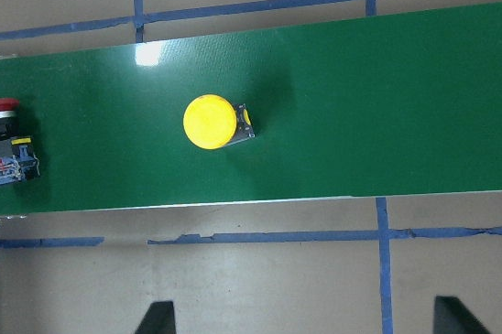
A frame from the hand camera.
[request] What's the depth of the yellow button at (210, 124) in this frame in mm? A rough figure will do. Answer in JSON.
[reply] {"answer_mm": 306}
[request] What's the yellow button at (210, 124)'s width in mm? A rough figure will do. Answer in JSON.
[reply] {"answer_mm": 38}
